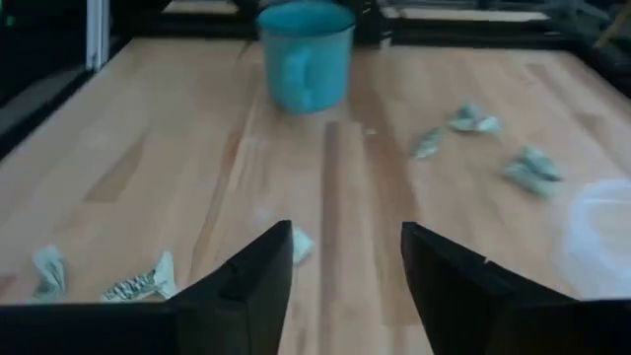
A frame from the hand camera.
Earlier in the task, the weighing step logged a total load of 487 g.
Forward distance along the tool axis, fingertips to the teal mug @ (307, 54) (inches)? 9.8 inches
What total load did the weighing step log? The weighing step logged a total load of 487 g.
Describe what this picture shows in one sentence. Two black gripper fingers are held over a striped wooden surface with a teal mug at the back, several small pale crumpled pieces scattered about, and a whitish round object at the right edge.
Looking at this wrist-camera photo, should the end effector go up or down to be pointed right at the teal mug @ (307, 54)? Up
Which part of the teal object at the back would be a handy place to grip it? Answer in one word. Handle
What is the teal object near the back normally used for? It is normally used for holding drinks.
